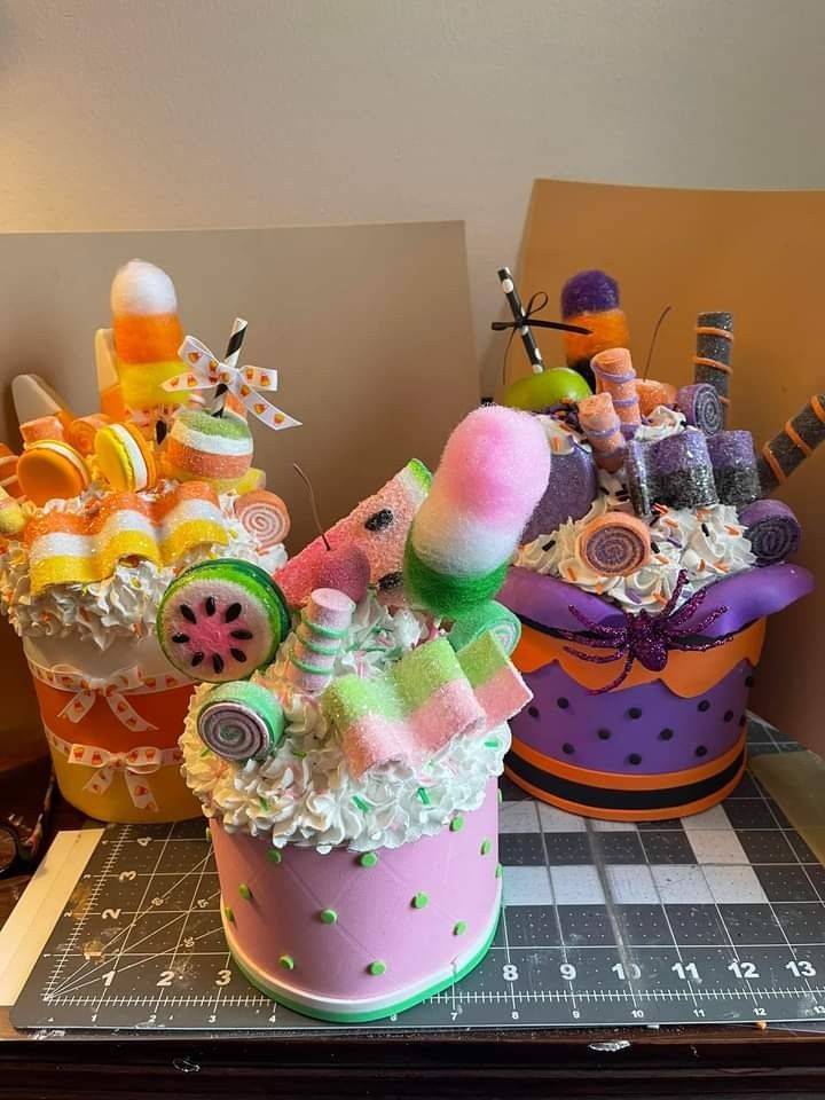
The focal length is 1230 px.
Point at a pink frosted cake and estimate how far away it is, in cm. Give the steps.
Pixel: (364, 730)
Edge pixels: (309, 1014), (474, 414)
Size in pixels = √((474 − 309)² + (1014 − 414)²) = 622 px
Real size ≈ 27.0 cm
Distance from the camera = focal length × real size ÷ size in pixels = 1230 × 27.0 ÷ 622 = 53.4 cm
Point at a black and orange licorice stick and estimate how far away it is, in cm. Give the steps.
Pixel: (715, 353)
Edge pixels: (713, 313), (722, 426)
Size in pixels = √((722 − 713)² + (426 − 313)²) = 113 px
Real size ≈ 6.2 cm
Distance from the camera = focal length × real size ÷ size in pixels = 1230 × 6.2 ÷ 113 = 67.5 cm
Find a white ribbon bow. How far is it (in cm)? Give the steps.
Pixel: (232, 380)
Edge pixels: (178, 353), (300, 422)
Size in pixels = √((300 − 178)² + (422 − 353)²) = 140 px
Real size ≈ 6.8 cm
Distance from the camera = focal length × real size ÷ size in pixels = 1230 × 6.8 ÷ 140 = 59.7 cm
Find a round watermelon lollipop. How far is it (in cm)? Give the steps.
Pixel: (221, 620)
Edge pixels: (160, 643), (283, 597)
Size in pixels = √((283 − 160)² + (643 − 597)²) = 131 px
Real size ≈ 5.5 cm
Distance from the camera = focal length × real size ÷ size in pixels = 1230 × 5.5 ÷ 131 = 51.6 cm
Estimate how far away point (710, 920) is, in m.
0.62
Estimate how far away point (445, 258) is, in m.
0.74
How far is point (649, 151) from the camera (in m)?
0.77
